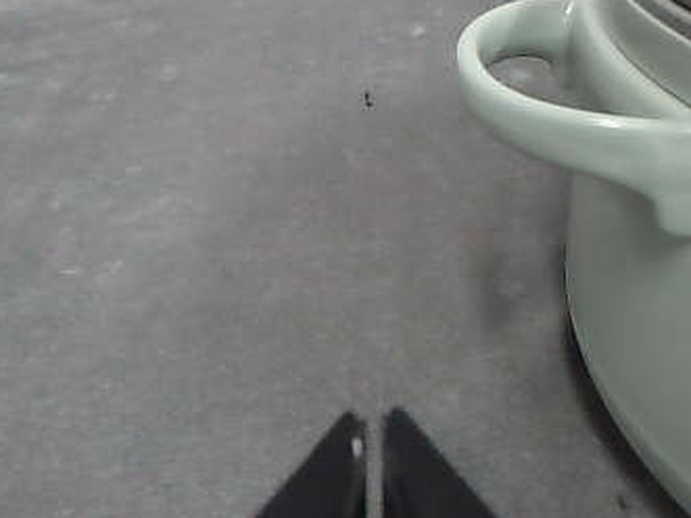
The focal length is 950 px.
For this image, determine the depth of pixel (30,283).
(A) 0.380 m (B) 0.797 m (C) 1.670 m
A
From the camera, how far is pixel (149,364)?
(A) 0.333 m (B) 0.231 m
A
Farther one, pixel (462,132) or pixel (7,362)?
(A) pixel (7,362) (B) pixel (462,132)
B
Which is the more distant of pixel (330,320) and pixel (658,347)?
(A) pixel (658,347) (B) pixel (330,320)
B
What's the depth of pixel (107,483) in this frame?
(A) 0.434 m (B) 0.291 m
B
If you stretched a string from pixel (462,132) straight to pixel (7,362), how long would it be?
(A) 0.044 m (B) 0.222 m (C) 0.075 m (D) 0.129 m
B
